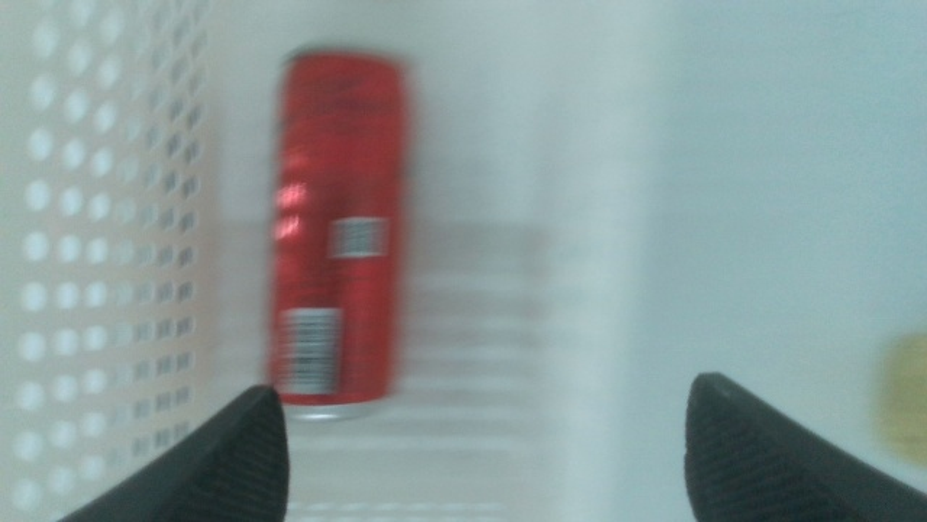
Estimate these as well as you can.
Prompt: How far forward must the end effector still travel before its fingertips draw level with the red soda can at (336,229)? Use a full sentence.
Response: The red soda can at (336,229) lies ahead of the gripper tips, along the gripper axis, by 13.7 centimetres.

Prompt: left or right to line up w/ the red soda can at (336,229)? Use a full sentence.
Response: With the gripper as reference, the red soda can at (336,229) sits to the left.

